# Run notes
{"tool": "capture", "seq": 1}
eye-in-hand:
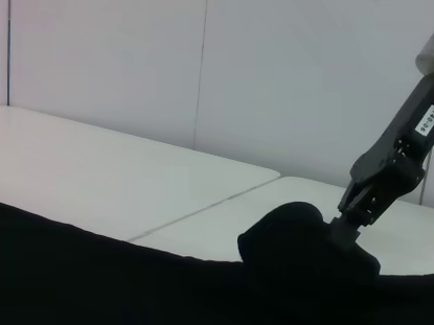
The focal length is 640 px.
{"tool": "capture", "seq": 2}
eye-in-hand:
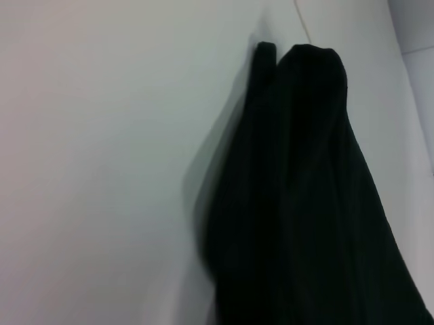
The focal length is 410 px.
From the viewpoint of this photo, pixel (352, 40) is 51.2 cm away.
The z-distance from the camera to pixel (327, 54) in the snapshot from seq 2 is 27.5 cm.
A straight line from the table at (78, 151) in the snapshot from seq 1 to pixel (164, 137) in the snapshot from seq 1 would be 16.4 cm long.
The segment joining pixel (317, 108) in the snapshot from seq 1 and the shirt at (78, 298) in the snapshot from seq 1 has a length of 52.9 cm.
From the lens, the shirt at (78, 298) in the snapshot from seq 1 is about 47.7 cm away.
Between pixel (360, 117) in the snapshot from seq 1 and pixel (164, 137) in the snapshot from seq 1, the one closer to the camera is pixel (360, 117) in the snapshot from seq 1.
